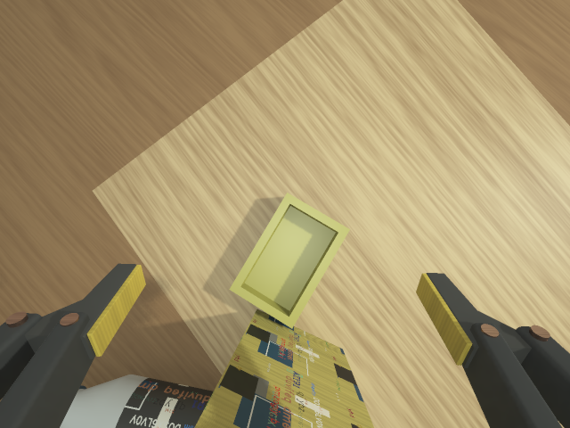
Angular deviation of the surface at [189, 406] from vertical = 23 degrees
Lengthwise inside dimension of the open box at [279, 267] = 3.0 inches
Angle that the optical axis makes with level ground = 85 degrees
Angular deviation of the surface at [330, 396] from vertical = 0 degrees
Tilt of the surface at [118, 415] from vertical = 51 degrees
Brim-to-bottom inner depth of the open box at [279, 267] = 0.7 inches
